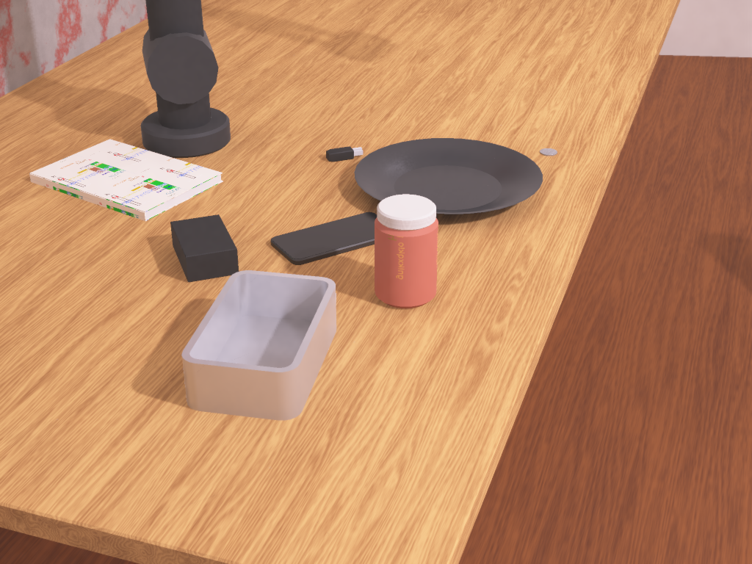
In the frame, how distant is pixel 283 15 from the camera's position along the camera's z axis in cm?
225.3

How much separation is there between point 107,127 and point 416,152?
1.623 ft

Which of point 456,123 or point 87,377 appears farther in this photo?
point 456,123

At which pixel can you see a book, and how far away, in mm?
(126, 178), 1506 mm

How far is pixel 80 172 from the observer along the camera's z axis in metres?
1.524

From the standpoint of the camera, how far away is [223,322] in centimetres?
114.6

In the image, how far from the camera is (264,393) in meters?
1.034

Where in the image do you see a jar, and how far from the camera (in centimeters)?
[405,251], 118.6 centimeters

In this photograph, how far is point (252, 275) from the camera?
3.889 feet

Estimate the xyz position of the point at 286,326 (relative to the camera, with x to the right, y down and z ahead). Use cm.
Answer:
(-9.6, 4.8, 118.9)

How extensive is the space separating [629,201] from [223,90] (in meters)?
1.658

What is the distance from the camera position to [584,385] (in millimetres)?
2372

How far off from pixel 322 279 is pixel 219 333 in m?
0.125

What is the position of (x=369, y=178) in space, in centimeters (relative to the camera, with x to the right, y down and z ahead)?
(-0.9, -14.0, 149.6)

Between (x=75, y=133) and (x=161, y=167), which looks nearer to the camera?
(x=161, y=167)

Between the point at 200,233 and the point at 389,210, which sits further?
the point at 200,233

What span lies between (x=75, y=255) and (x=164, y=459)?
0.429 metres

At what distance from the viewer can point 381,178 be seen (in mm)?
1515

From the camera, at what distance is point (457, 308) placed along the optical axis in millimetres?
1227
